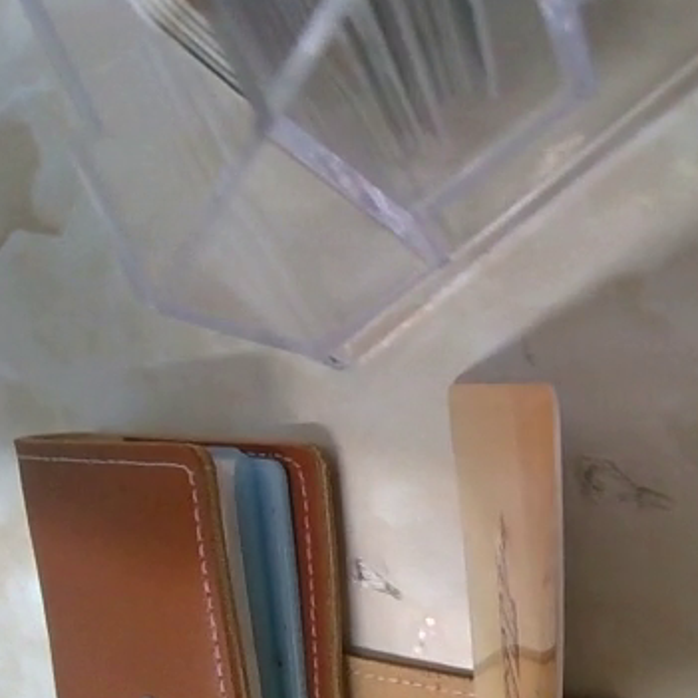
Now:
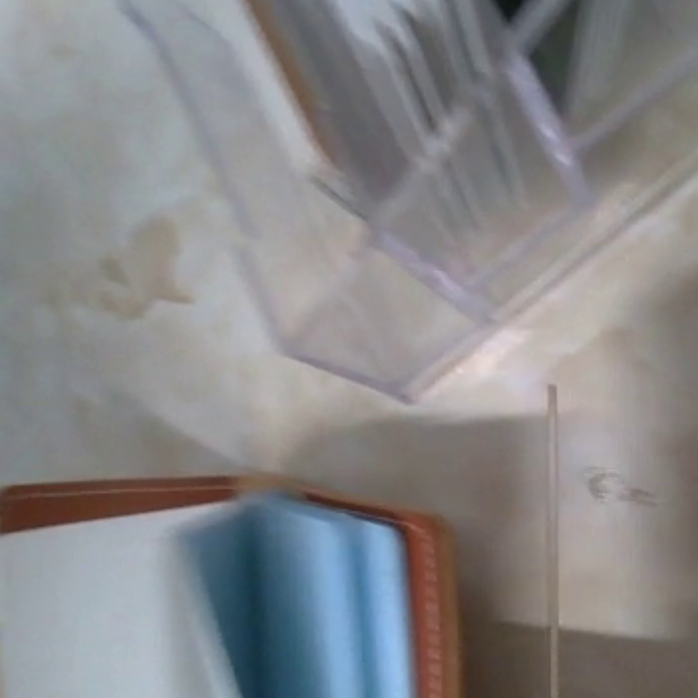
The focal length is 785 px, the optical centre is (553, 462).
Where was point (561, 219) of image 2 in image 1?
[544, 121]
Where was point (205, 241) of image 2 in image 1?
[72, 153]
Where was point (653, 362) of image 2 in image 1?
[669, 319]
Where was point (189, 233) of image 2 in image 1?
[51, 142]
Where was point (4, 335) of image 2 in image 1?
out of view
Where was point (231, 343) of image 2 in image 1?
[111, 286]
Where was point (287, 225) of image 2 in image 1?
[175, 131]
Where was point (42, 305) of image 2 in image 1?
out of view
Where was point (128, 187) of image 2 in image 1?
out of view
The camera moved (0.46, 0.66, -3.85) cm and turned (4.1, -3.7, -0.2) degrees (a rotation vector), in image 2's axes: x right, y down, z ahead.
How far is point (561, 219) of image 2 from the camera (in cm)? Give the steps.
In image 1: (544, 121)
Lens distortion: small
Without the rotation = (544, 121) rotated by (-4.1, 3.7, 0.2) degrees = (595, 186)
Shift in x = 595 - 561 = 34 px
Pixels from centre = 595 - 553 = 42 px
Depth = (focal length * move right - pixels from centre * move ahead) / shift = (785 * 0.46 - 42 * (-3.85)) / 34 = (361.1 - (-161.7)) / 34 = 522.8 / 34 = 15.4 cm
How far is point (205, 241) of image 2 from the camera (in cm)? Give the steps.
In image 1: (72, 153)
Lens distortion: too large to triangulate
Depth by eye ~ 21.2 cm
